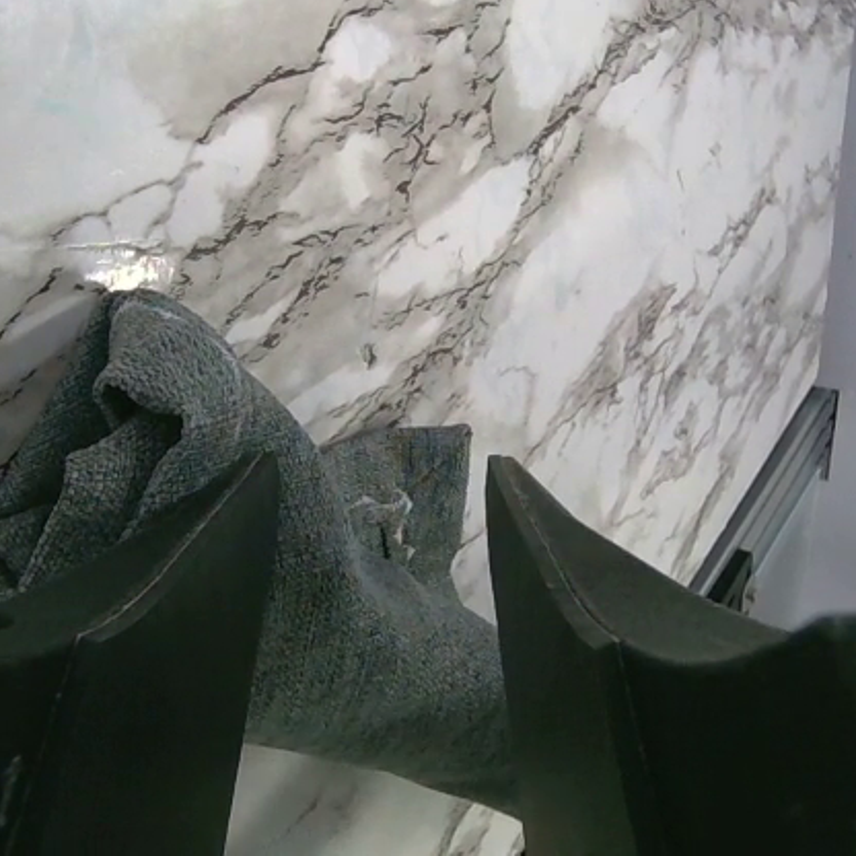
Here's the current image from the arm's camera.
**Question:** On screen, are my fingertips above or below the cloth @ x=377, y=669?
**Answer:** above

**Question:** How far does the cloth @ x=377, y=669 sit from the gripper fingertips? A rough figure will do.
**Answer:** approximately 0.05 metres

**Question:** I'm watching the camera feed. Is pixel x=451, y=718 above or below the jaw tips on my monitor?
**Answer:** below

